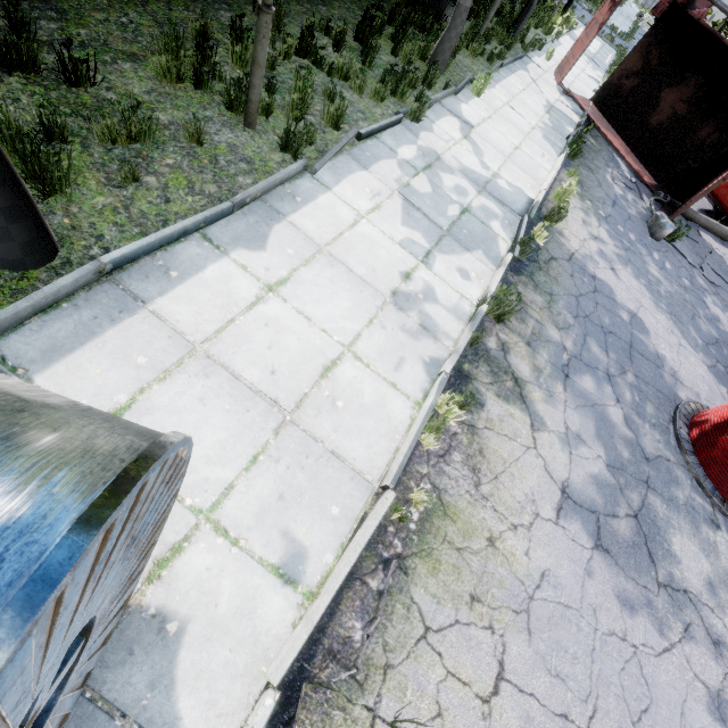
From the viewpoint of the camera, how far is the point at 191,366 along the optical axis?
310cm

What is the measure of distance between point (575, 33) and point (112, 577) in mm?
31432

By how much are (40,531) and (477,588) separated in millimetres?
3285

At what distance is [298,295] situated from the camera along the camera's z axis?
3.93m

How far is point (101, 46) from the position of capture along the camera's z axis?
15.1 feet

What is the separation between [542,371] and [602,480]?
149 cm

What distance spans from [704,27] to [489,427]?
50.3 feet

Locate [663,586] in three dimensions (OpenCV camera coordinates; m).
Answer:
(3.28, 2.44, 3.99)

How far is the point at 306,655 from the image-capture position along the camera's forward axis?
8.09 ft

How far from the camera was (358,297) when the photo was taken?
4.26 metres

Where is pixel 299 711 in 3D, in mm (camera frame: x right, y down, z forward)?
(-401, 2167, 2270)

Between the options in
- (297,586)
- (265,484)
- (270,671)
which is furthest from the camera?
(265,484)

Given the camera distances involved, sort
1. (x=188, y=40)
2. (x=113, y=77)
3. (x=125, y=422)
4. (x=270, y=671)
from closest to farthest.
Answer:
(x=125, y=422) < (x=270, y=671) < (x=113, y=77) < (x=188, y=40)

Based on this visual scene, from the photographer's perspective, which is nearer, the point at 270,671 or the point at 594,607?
the point at 270,671

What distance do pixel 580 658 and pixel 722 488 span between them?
3710 mm

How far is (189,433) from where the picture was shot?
9.32ft

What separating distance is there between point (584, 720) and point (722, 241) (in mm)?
15142

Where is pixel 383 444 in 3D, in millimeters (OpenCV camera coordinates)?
(190, 764, 3469)

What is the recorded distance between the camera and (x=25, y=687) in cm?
89

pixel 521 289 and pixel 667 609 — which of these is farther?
pixel 521 289

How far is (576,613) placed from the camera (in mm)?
3412

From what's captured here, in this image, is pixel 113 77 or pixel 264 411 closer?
pixel 264 411

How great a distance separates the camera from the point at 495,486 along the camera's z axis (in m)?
3.74
